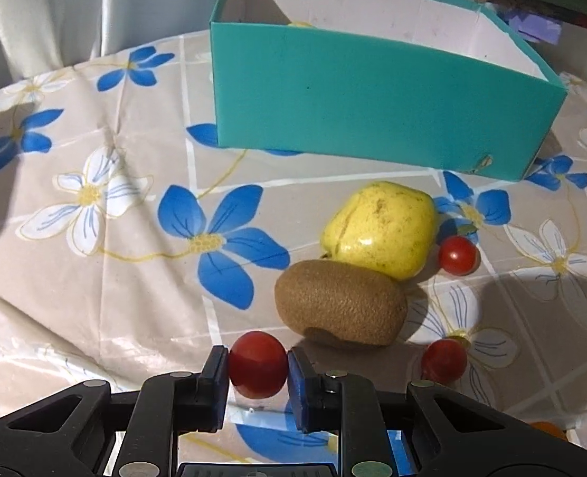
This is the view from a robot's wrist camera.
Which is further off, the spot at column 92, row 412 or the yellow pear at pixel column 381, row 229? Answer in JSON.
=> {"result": "yellow pear at pixel column 381, row 229"}
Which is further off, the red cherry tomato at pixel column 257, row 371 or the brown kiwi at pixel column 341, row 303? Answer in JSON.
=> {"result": "brown kiwi"}
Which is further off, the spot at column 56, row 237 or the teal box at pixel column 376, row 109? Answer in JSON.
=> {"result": "teal box at pixel column 376, row 109"}
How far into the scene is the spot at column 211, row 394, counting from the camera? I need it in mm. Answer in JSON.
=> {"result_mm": 95}
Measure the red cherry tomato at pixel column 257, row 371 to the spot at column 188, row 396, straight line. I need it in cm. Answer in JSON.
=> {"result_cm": 4.1}
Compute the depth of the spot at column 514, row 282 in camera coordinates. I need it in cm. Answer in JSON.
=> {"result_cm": 26.0}
